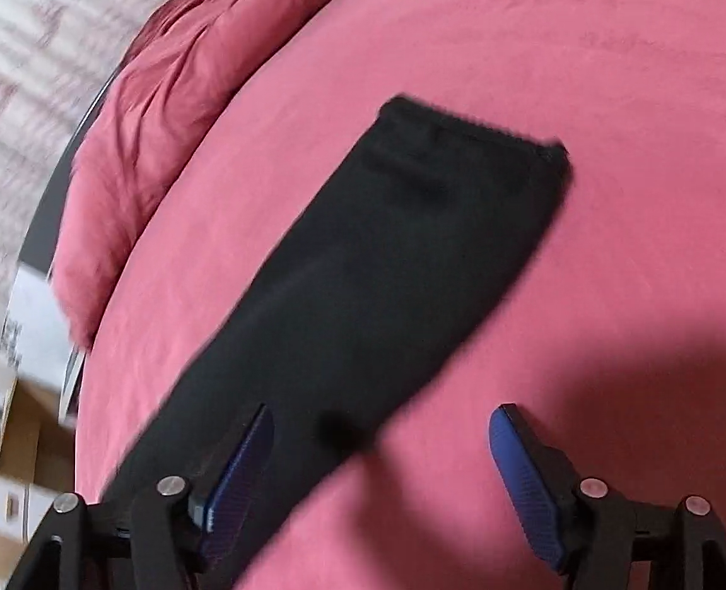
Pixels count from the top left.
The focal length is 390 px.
Question: Camera-wise, the black pant leg seen at (x=383, y=275) or point (x=649, y=416), which is closer?
Answer: point (x=649, y=416)

Question: Tell me the distance between the camera and the bed seen at (x=667, y=117). Measure in mm. Leave out the unit.
Answer: 111

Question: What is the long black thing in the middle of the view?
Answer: It is a piece of black clothing that looks like a trouser leg or a sleeve.

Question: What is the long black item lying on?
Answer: On a pink sheet

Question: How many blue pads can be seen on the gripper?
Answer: There are two blue pads.

